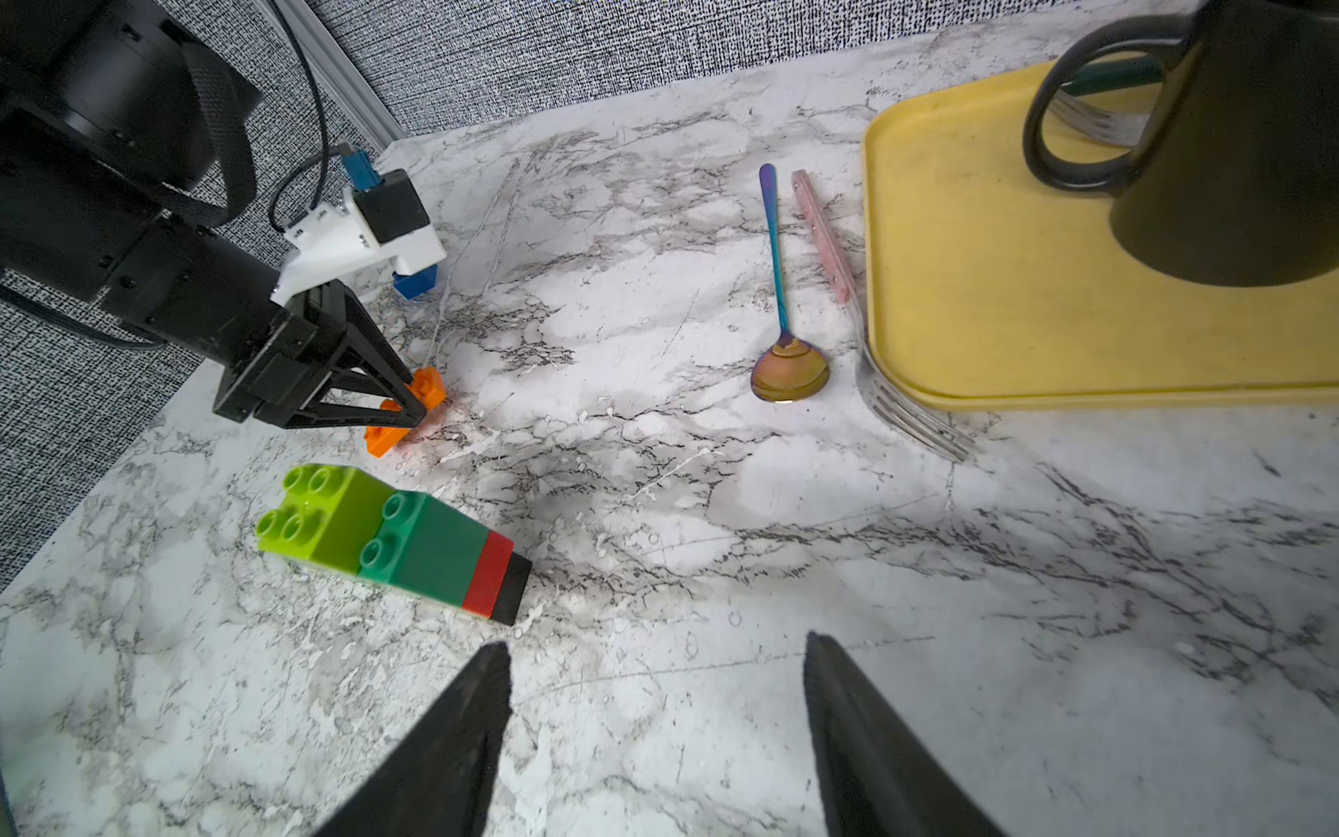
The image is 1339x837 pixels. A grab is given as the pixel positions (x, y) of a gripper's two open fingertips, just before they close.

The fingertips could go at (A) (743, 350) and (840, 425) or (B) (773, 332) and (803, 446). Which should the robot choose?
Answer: A

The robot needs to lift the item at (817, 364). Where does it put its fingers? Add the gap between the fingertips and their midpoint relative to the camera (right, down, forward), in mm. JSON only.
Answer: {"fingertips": [[726, 396], [842, 340]], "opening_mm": 68, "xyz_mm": [71, -19, 257]}

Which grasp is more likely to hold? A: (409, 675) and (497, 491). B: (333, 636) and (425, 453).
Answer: B

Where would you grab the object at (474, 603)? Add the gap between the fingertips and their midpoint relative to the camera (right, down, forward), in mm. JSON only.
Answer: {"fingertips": [[342, 616], [410, 468]], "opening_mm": 55, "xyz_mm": [-108, 48, 185]}

